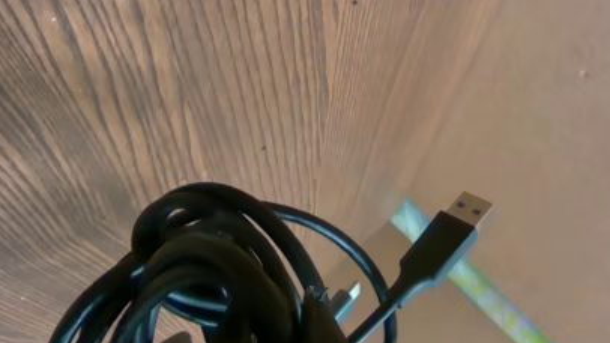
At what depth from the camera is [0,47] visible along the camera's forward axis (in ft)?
0.574

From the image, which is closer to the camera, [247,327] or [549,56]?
[247,327]

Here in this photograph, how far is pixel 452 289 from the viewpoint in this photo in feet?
3.148

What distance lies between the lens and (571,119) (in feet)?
1.807

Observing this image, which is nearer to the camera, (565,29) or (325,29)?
(325,29)

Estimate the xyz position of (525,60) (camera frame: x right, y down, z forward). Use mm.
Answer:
(244, -123, 546)

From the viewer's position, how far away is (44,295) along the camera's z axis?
1.040 feet

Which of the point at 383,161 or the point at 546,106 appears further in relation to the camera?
the point at 383,161

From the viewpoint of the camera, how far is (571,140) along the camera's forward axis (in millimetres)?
569

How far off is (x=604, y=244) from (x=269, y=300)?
0.671 meters

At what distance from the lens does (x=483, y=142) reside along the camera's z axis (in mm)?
681

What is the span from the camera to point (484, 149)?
68.7 cm

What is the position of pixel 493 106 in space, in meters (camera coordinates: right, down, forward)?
(0.238, -0.083, 0.624)

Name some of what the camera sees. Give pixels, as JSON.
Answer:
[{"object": "USB plug", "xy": [448, 235]}, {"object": "looped cables", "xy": [199, 283]}]

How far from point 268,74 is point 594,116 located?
395 mm

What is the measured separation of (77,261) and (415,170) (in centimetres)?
61.5

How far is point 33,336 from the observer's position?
0.347m

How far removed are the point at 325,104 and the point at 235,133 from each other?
0.322 ft
